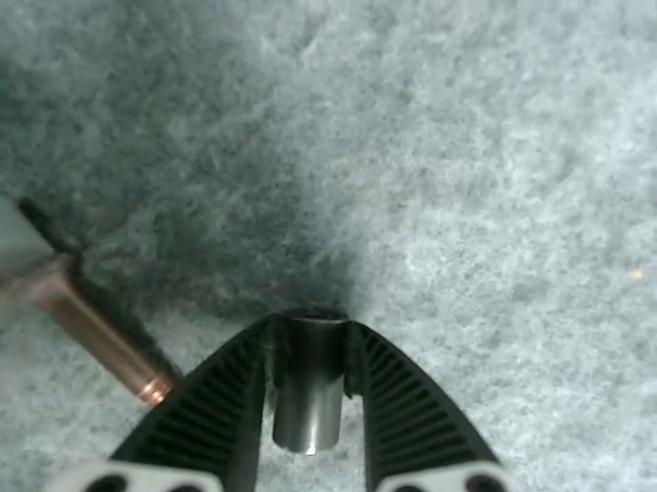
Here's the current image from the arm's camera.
The estimated depth of the sleeve near 309,394 from the camera is 10.9 cm.
Of the spot at pixel 196,355 and the spot at pixel 237,469, the camera is closer to the spot at pixel 237,469.
Measured from the camera, the spot at pixel 343,290 is 12.3 cm away.
The camera is separated from the spot at pixel 149,436 by 7.9 cm.
Relative to the camera, the spot at pixel 525,79 is deeper than the spot at pixel 129,446 by 4.3 cm.
